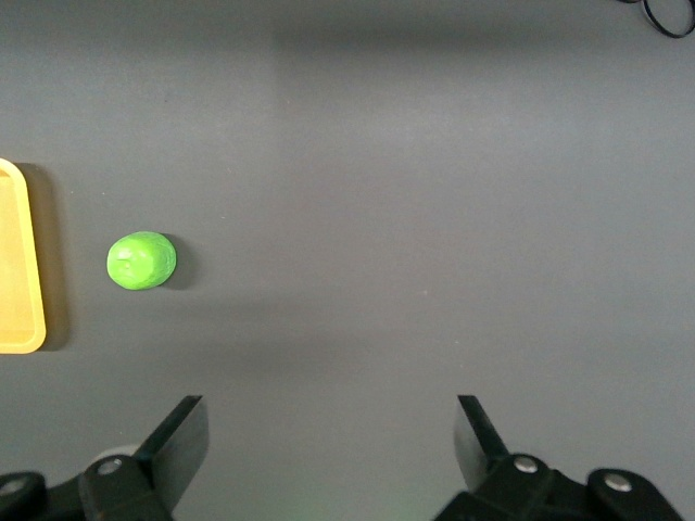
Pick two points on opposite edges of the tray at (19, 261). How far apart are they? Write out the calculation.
Physical span ~ 24.3 cm
Opposite edges: (23, 177), (23, 353)
Span in pixels = 353 - 177 = 176 px
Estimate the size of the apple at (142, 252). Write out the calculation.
Physical span ~ 7.5 cm
Opposite edges: (142, 231), (142, 290)
Span in pixels = 290 - 231 = 59 px
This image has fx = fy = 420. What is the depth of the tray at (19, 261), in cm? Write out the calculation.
Depth = focal length * physical span / span in pixels = 420 * 24.3 / 176 = 58.0 cm
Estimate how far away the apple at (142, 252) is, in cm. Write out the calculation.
Depth = focal length * physical span / span in pixels = 420 * 7.5 / 59 = 53.4 cm
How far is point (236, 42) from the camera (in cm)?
52.7
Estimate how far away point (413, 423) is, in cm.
62.3
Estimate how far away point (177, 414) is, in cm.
13.6
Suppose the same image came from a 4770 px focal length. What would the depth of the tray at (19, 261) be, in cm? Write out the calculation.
Depth = focal length * physical span / span in pixels = 4770 * 24.3 / 176 = 658.6 cm
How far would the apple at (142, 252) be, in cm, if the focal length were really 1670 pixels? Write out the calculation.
Depth = focal length * physical span / span in pixels = 1670 * 7.5 / 59 = 212.3 cm
